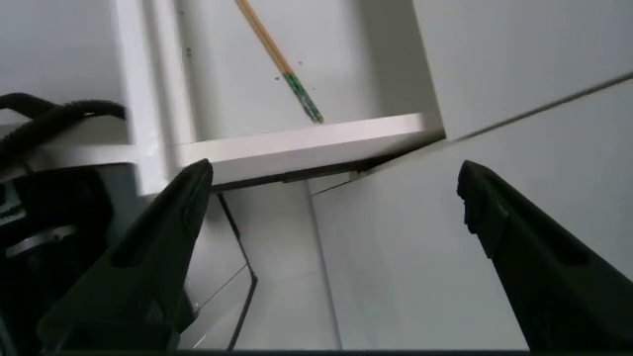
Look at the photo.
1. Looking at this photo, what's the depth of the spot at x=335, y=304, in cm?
60.0 centimetres
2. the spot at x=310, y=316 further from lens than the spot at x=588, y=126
yes
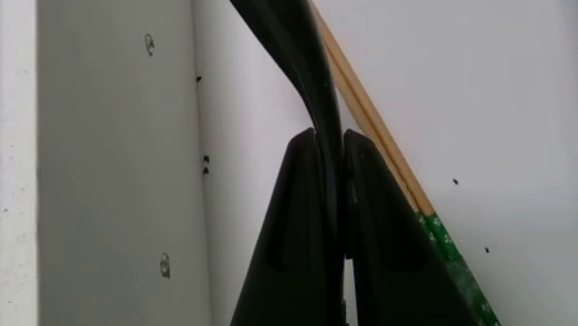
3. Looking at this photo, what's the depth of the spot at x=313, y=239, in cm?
8.1 centimetres
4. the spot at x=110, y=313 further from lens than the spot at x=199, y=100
no
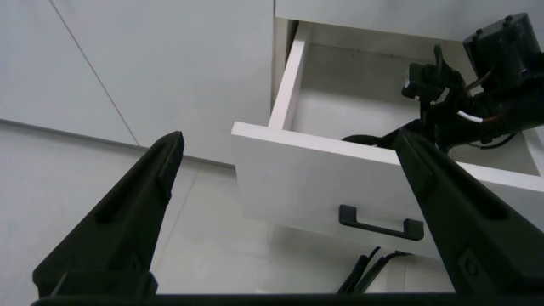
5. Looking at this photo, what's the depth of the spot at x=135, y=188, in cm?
9.0 centimetres
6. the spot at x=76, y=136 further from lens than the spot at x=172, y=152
yes
